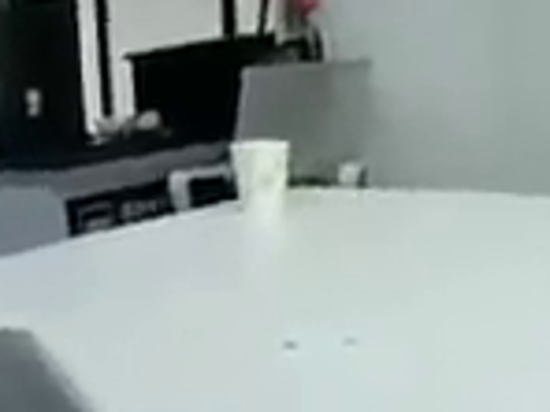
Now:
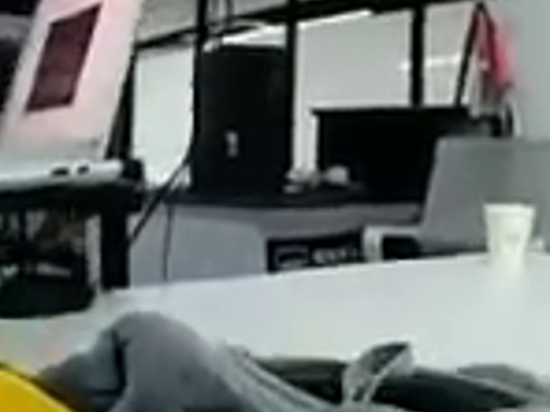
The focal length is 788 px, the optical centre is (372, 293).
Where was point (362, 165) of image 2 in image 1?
[171, 107]
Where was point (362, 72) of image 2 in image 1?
[174, 9]
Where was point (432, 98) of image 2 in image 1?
[244, 27]
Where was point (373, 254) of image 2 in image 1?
[181, 200]
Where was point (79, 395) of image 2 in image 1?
moved
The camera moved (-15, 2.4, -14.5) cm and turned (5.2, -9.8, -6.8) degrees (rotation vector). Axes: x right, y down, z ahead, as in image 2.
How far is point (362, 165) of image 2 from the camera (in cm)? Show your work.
In image 1: (171, 107)
Lens distortion: too large to triangulate
Estimated depth ≈ 355.3 cm
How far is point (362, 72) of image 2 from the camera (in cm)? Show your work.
In image 1: (174, 9)
Lens distortion: too large to triangulate
Estimated depth ≈ 441.4 cm
